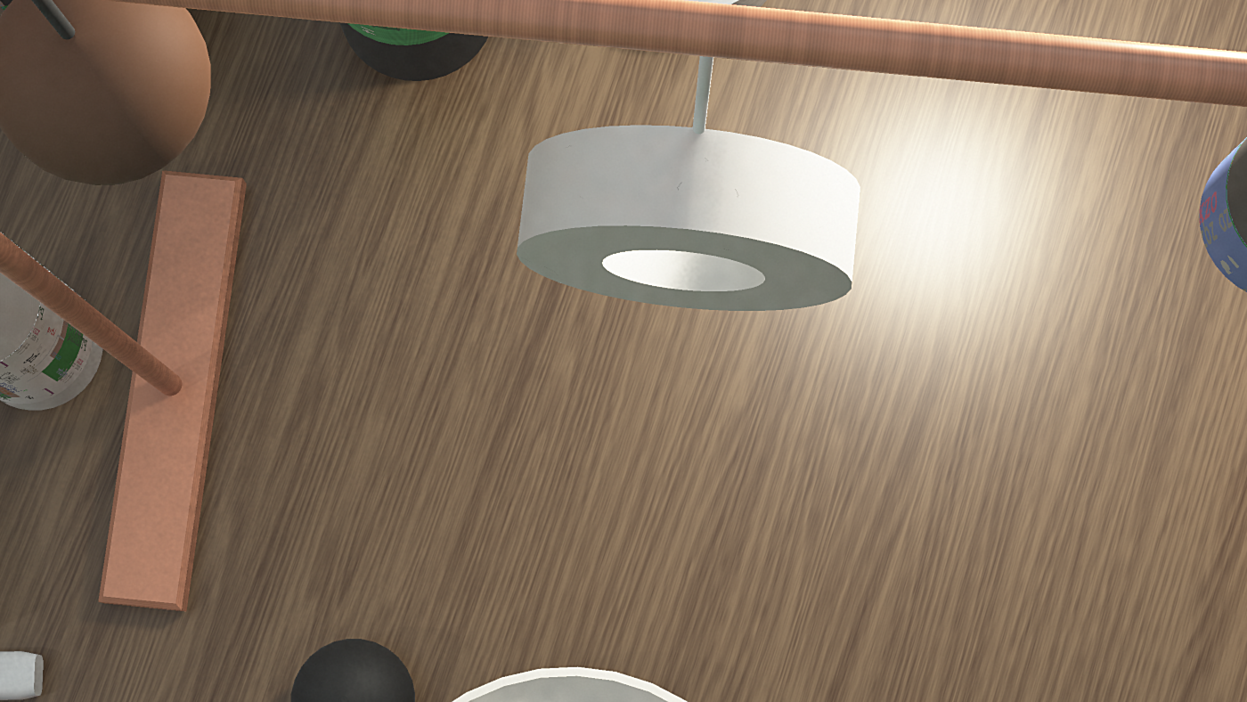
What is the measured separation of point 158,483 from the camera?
2.349 ft

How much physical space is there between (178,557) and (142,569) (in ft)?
0.044

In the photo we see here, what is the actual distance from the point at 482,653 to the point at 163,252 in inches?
7.38

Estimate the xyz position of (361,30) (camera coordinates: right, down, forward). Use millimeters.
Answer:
(-94, -115, 715)

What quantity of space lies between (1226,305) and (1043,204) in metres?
0.077

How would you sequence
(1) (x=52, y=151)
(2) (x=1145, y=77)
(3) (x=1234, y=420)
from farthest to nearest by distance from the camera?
(3) (x=1234, y=420) > (1) (x=52, y=151) > (2) (x=1145, y=77)

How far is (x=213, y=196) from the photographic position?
736 millimetres

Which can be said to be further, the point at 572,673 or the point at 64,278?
the point at 64,278

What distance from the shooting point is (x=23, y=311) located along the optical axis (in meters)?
0.645

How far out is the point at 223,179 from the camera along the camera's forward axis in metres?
0.738

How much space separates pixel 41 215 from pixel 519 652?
243mm

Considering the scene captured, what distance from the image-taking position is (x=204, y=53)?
361 mm

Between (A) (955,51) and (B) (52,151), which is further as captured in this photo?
(B) (52,151)

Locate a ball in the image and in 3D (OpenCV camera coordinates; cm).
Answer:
(101, 87), at (-9.0, -4.5, 34.5)

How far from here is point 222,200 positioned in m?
0.736

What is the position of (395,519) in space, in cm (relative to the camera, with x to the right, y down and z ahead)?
(-8.3, 6.1, 72.5)

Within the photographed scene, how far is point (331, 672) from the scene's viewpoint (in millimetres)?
675

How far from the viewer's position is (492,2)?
1.012 ft
